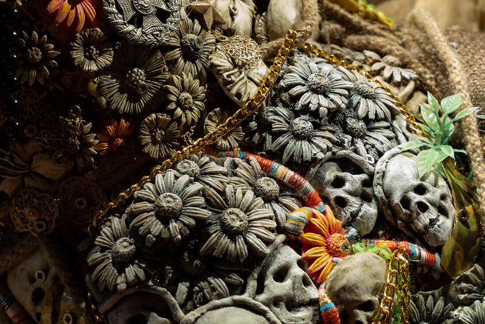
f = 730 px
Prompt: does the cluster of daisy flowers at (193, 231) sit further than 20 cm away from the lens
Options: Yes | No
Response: Yes

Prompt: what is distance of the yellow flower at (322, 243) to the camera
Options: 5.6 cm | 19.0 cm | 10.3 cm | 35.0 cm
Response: 35.0 cm

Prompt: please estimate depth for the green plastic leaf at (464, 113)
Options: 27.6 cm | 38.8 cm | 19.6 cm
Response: 38.8 cm

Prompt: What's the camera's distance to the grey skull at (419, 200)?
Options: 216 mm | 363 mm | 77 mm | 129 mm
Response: 363 mm

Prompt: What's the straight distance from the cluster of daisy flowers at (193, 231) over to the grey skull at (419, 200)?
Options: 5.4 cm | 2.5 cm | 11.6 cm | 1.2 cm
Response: 11.6 cm

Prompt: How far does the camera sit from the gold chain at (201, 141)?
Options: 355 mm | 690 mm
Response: 355 mm

